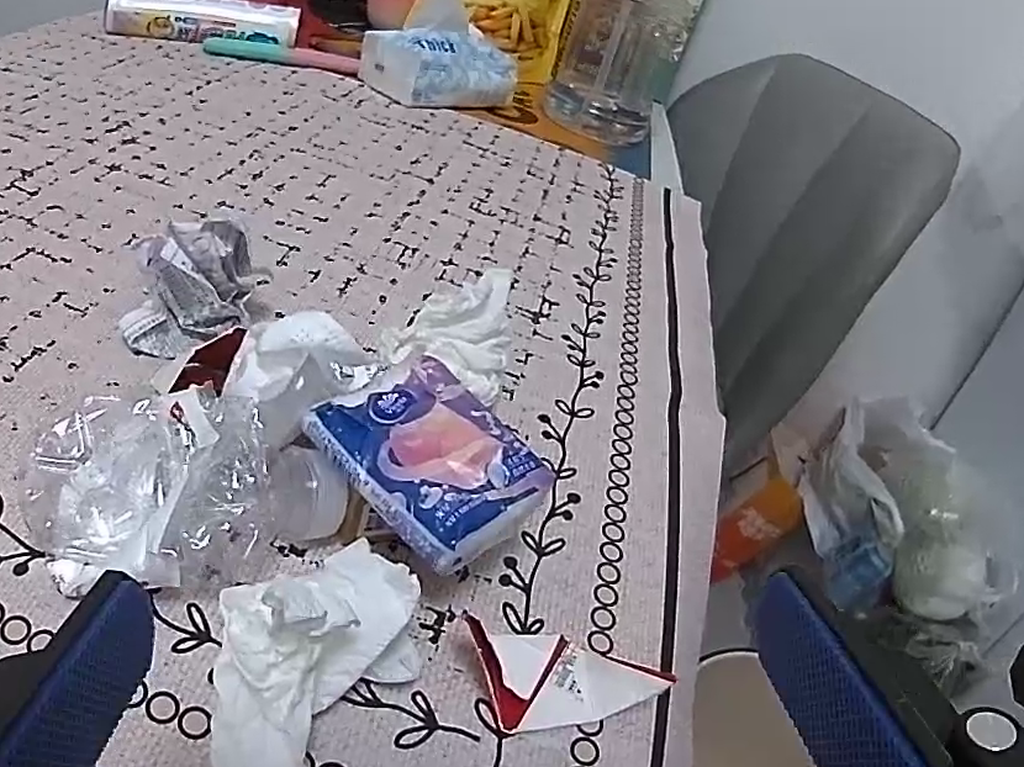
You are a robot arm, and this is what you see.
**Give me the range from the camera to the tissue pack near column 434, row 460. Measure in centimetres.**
24.0 cm.

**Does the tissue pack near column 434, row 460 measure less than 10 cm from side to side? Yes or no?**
Yes.

